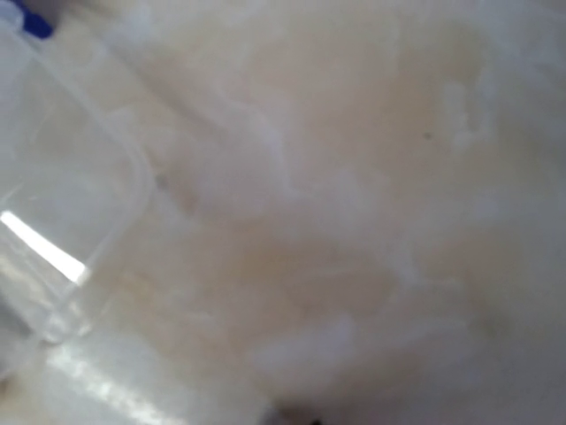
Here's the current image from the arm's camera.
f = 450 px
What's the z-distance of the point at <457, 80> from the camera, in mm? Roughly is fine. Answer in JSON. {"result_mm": 94}
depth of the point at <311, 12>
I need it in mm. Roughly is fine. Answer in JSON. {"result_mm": 96}
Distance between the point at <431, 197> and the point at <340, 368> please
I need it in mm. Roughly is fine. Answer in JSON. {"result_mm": 42}
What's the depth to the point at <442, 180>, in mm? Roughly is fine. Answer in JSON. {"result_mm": 95}
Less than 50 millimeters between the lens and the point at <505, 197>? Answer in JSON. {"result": false}
